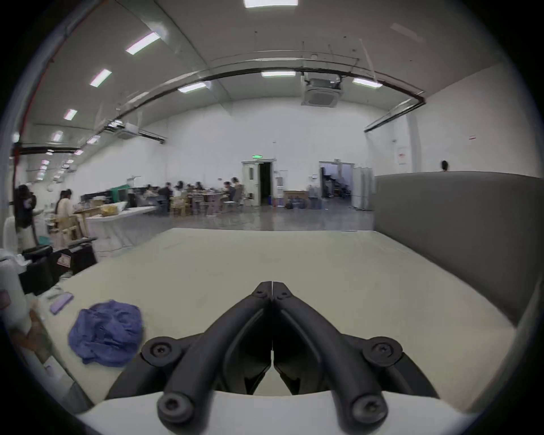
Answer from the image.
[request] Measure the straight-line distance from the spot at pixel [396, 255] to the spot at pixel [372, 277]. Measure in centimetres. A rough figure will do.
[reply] 35
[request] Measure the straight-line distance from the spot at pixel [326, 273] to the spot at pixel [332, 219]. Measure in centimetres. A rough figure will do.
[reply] 425
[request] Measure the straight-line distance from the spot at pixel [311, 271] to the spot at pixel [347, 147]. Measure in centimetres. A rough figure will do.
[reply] 781
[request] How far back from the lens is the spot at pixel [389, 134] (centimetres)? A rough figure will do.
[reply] 629
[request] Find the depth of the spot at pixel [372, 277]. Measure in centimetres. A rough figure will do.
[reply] 59
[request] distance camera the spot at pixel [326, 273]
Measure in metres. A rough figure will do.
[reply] 0.67
